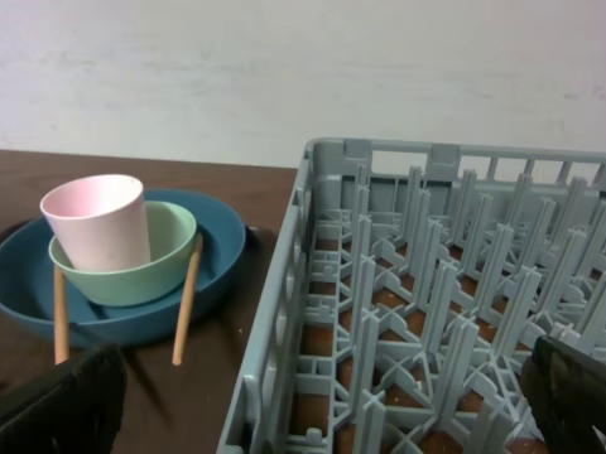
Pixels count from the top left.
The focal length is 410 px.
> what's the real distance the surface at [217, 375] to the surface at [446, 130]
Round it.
About 46 cm, straight-line.
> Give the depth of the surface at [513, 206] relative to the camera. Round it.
Around 45 cm.
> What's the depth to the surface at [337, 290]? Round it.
Approximately 36 cm.
